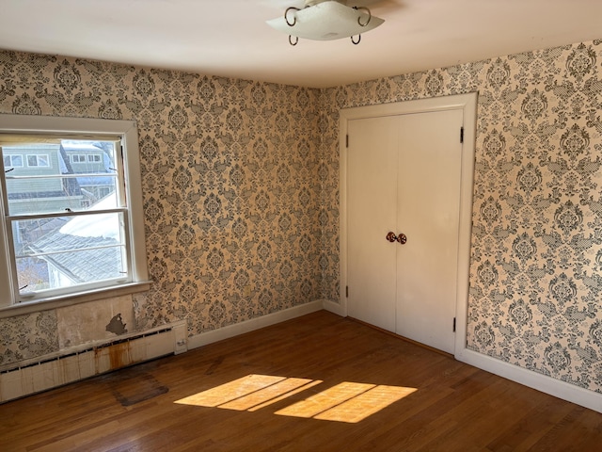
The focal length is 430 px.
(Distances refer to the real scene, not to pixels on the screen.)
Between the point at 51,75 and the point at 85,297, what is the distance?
157cm

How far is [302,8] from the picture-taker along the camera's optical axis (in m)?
1.96

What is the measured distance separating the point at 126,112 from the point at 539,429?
3.53m

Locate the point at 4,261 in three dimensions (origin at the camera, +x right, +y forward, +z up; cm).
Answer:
(-198, 287, -24)

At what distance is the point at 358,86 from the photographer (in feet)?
13.3

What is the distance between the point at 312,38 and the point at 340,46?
2.00ft

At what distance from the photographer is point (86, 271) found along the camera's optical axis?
3.26m

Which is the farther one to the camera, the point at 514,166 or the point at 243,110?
the point at 243,110

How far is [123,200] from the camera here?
131 inches

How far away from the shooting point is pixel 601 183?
8.63 feet

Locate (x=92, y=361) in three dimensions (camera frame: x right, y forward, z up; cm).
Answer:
(-158, 326, -102)

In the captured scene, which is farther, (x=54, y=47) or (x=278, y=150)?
(x=278, y=150)

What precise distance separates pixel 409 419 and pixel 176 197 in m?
2.41

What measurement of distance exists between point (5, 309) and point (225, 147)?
2.04 m

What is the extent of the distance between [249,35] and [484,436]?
8.86ft

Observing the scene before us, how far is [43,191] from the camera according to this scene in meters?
3.01

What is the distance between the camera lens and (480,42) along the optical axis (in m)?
2.62

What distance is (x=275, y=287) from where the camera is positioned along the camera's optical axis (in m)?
4.33

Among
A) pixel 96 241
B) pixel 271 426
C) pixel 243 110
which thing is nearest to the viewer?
pixel 271 426

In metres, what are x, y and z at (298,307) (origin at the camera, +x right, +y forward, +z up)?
(-0.02, 4.53, -0.86)

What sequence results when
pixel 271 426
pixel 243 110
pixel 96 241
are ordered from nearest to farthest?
pixel 271 426 < pixel 96 241 < pixel 243 110

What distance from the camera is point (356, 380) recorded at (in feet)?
10.5

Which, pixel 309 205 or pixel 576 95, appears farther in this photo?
pixel 309 205
